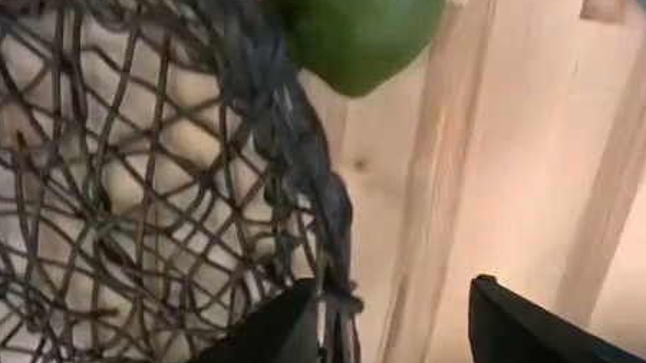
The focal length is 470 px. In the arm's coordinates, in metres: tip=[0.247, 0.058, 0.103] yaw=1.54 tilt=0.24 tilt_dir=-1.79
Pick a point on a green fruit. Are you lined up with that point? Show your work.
Green fruit: pixel (359, 13)
Where the gripper would land: (441, 196)
Gap right in the image ≈ -0.033 m
Gap up in the image ≈ 0.073 m
Image right, in the arm's axes = (cos(yaw), sin(yaw)) = (cos(1.54), sin(1.54)) = (0.031, 1.000)
Image up, in the arm's axes = (-sin(yaw), cos(yaw)) = (-1.000, 0.031)
Move = gap right · image right + gap up · image up = -0.033 · (0.031, 1.000) + 0.073 · (-1.000, 0.031) = (-0.074, -0.031) m
Target = tip + move = (0.247, 0.058) + (-0.074, -0.031) = (0.173, 0.027) m
Distance to move = √((-0.074)² + (-0.031)²) = 0.080 m
Lined up (within 0.02 m)? 0.080 ≥ 0.02, so no
